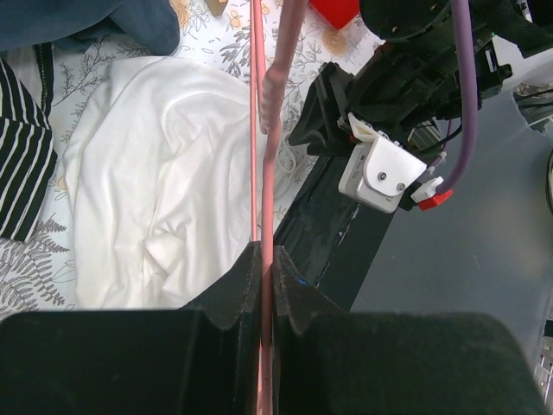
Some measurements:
Input: What's the depth of pixel <528, 227> in this frame? Tell me briefly.
Output: Pixel <528, 227> sits about 59.7 centimetres away.
Input: Please estimate how far pixel <335, 30> lies from pixel <502, 285>. Tell me briefly.
Output: Approximately 47.6 centimetres.
Input: pixel <335, 30> vs pixel <502, 285>, which is further away
Tell me briefly.
Output: The farther one is pixel <502, 285>.
